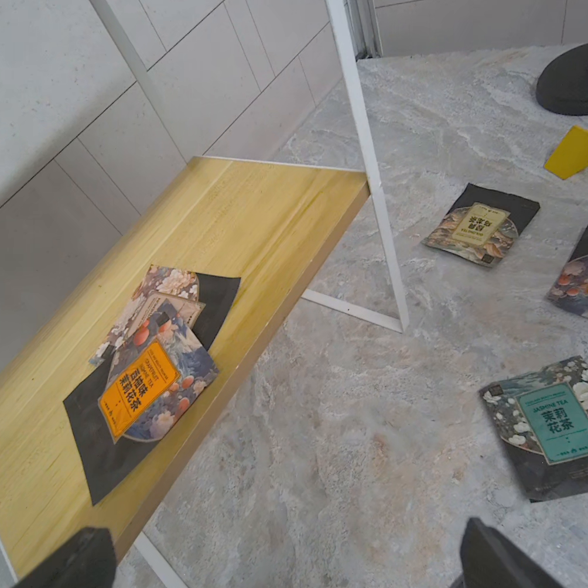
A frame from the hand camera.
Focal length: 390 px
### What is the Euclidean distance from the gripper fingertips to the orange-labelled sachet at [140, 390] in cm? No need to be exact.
The orange-labelled sachet at [140, 390] lies roughly 15cm from the fingertips.

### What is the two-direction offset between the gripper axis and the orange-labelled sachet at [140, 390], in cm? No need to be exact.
To line the gripper up with the orange-labelled sachet at [140, 390] in its own frame, it should move 8cm left and 4cm down.

